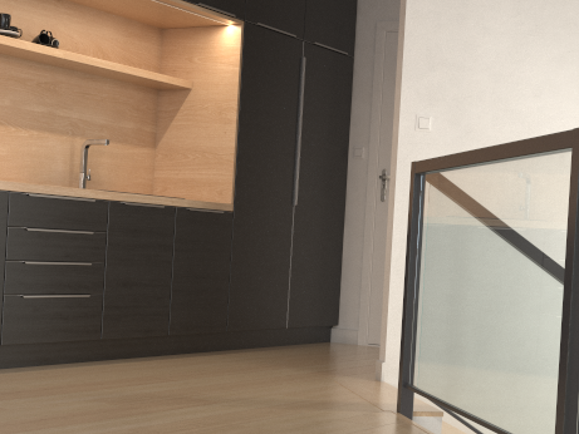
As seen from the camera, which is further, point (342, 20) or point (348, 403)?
point (342, 20)

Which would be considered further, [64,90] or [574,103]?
[64,90]

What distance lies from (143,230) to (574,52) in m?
2.38

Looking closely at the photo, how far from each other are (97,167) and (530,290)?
3.66m

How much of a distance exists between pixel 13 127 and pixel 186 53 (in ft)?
4.04

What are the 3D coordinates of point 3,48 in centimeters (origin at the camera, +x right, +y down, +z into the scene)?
(-139, -82, 560)

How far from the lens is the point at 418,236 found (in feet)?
14.3

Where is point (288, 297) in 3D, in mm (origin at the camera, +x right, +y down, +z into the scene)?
(-6, 502, 6904)

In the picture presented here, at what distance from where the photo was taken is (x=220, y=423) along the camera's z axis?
3942mm

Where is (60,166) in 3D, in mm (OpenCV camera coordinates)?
(-1224, -271, 6146)

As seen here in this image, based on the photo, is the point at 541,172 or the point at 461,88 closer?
the point at 541,172

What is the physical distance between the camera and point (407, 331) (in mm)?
4374

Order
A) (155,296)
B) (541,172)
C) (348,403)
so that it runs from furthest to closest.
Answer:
(155,296), (348,403), (541,172)

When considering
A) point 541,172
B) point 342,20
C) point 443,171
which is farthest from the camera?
point 342,20

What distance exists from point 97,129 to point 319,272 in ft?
5.67

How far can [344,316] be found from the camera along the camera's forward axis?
738 centimetres

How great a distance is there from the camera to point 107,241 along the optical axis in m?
5.61

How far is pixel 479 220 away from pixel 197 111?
126 inches

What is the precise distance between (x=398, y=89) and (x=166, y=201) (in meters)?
1.40

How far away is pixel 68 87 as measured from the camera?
6176 mm

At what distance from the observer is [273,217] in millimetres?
6745

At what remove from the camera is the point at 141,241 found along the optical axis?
5.81 meters

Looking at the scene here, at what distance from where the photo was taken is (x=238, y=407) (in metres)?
4.34
